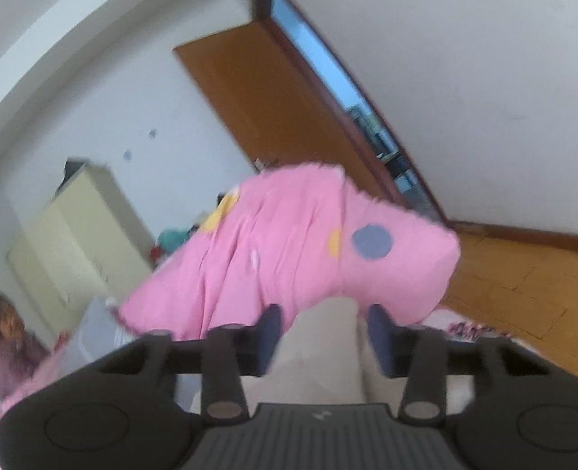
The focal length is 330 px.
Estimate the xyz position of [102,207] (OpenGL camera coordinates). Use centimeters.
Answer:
(-129.0, 19.1, -205.9)

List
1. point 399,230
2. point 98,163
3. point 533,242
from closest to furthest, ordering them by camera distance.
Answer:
point 399,230
point 533,242
point 98,163

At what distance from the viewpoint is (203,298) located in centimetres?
45.5

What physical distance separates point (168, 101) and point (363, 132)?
5.265 ft

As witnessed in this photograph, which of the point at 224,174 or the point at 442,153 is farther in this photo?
the point at 224,174

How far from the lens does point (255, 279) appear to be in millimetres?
419

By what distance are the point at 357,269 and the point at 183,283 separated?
0.245m

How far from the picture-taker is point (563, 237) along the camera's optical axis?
2.962 ft

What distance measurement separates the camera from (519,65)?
0.691m

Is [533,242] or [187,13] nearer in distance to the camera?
[533,242]

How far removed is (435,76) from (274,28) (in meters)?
1.797

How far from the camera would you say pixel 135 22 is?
2229 mm

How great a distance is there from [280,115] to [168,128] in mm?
898

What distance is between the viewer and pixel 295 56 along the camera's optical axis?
237.4 cm

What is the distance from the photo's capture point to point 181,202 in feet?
8.087

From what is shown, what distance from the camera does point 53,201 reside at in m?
2.003

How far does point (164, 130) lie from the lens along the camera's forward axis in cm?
241.4

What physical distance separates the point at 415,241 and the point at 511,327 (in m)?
0.835

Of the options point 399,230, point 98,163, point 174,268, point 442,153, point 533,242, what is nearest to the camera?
point 399,230

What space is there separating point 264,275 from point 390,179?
2.185 meters

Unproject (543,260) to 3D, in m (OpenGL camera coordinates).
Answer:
(0.949, -0.096, -0.998)

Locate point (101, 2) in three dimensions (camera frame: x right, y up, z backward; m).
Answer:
(-1.274, 1.495, -1.537)
